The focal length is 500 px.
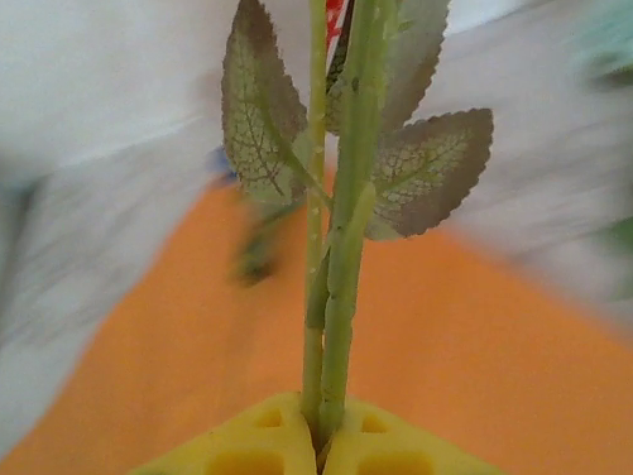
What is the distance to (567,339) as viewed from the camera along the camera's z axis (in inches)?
12.30

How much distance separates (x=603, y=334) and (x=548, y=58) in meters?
0.217

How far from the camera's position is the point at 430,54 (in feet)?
0.272

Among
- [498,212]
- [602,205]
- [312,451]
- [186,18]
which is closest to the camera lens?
[312,451]

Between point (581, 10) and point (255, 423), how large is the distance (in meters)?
0.431

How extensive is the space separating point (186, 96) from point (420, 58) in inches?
19.65

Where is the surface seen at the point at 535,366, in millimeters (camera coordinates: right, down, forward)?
(139, 83, 315)

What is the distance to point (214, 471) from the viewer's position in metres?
0.071

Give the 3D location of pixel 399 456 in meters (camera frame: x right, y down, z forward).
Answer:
(0.012, 0.032, 0.071)

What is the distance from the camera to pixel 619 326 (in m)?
0.301

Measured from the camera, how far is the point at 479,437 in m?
0.317

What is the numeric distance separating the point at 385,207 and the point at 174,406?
426 millimetres

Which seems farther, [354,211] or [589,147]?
[589,147]

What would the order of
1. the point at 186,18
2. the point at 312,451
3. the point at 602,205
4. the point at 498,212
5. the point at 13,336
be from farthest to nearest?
1. the point at 13,336
2. the point at 186,18
3. the point at 498,212
4. the point at 602,205
5. the point at 312,451

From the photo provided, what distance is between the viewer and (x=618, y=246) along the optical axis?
0.316m

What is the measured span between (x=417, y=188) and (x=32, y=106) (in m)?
0.611

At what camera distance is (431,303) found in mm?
364

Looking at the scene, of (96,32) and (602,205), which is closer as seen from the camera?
(602,205)

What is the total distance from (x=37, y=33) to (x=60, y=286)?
30.5cm

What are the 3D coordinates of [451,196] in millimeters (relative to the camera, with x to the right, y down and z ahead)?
(25, -8, 91)

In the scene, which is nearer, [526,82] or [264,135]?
[264,135]

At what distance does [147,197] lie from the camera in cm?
59.0

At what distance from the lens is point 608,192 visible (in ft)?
1.086
